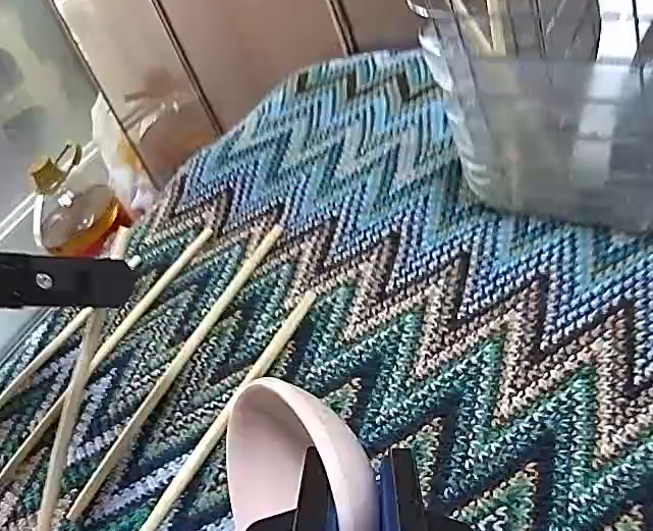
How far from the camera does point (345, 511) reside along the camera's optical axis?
9.8cm

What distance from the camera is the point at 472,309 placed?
0.270 m

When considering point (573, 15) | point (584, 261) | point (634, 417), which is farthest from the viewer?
point (584, 261)

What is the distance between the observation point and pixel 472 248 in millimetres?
296

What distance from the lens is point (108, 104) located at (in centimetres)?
90.4

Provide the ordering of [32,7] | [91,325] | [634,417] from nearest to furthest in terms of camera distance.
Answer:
[634,417] → [91,325] → [32,7]

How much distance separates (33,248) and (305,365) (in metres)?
0.954

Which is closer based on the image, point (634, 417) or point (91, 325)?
point (634, 417)

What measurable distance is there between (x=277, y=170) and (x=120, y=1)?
0.446 m

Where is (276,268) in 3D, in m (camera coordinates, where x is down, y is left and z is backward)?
(0.002, 0.026, -0.334)

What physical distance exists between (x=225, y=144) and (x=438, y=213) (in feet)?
0.583

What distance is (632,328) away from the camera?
23.2 centimetres

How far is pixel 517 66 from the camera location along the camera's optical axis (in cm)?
23.9

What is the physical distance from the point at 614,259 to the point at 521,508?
12.3 centimetres

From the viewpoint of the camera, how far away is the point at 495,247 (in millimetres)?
290

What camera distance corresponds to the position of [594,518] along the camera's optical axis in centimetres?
18.6

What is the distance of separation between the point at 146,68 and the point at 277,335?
23.23 inches

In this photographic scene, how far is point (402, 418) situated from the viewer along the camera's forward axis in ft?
0.794

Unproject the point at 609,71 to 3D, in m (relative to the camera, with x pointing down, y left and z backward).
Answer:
(-0.076, -0.108, -0.218)

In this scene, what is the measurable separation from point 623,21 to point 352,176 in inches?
7.50

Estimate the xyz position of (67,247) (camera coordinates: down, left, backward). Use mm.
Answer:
(-33, 411, -941)

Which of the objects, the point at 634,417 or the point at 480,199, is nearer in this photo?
the point at 634,417

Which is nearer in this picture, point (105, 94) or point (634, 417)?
point (634, 417)
